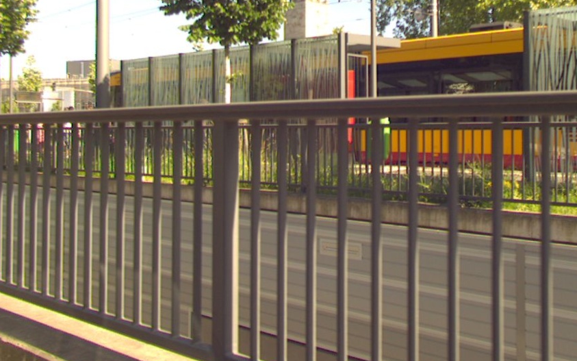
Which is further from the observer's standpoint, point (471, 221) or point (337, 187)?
point (337, 187)

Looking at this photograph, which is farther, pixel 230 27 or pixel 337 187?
pixel 230 27

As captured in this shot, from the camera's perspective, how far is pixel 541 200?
27.9ft

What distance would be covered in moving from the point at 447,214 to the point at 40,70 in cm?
4881

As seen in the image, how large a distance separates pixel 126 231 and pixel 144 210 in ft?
2.27

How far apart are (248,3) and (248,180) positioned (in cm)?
387

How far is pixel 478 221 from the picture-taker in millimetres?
7883

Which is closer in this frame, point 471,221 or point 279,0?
point 471,221

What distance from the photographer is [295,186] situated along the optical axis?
10086 millimetres

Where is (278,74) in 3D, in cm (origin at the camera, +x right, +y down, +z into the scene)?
(-19, -209, 1368)

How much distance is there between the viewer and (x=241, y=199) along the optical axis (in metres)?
10.7

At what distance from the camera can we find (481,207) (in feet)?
26.2

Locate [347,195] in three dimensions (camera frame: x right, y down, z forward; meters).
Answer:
(0.87, 0.21, 10.07)

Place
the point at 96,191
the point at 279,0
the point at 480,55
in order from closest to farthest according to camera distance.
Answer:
the point at 279,0
the point at 96,191
the point at 480,55

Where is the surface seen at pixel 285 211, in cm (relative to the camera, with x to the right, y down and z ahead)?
(-3, 42, 991)

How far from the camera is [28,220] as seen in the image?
50.1 ft

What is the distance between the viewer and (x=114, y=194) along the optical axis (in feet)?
43.1

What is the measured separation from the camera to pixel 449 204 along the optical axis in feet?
27.1

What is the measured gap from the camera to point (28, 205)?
1522 cm

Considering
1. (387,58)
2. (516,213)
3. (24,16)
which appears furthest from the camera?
(24,16)

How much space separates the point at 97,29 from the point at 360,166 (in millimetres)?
7513

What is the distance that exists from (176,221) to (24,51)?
10.5 m

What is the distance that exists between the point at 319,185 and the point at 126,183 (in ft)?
15.0
